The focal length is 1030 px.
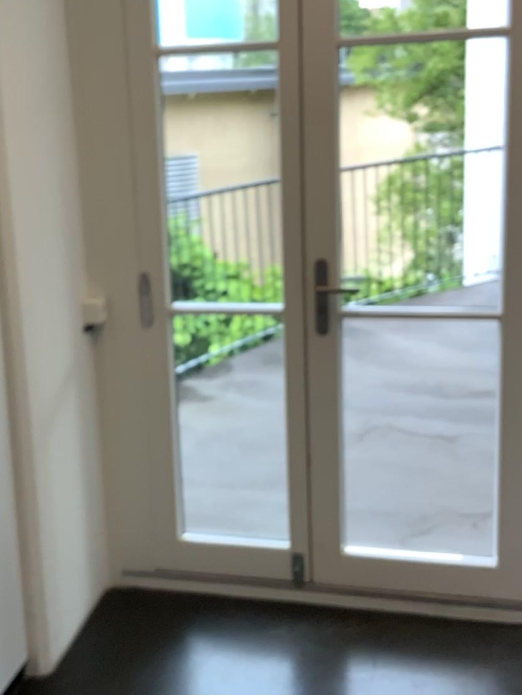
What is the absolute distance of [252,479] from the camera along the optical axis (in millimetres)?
4118

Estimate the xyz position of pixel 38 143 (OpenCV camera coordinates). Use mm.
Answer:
(-625, -576, 2835)

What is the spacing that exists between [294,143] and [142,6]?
606 millimetres

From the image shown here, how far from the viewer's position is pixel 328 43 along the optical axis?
2.89m

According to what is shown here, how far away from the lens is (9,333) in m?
2.70

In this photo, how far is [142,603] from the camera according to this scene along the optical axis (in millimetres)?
3318

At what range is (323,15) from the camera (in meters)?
2.85

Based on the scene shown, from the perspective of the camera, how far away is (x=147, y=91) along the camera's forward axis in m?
3.02

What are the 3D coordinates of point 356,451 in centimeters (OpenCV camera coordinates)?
(40, 44, 441)

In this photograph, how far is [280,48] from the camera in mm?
2882

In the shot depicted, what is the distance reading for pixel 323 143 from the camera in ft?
9.68

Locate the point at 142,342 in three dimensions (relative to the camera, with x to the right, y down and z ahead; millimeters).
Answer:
(-371, -16, 3207)

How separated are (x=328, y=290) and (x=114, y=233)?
67 centimetres

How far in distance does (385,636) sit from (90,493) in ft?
3.30

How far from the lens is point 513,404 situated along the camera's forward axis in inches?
118

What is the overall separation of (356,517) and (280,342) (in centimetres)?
106
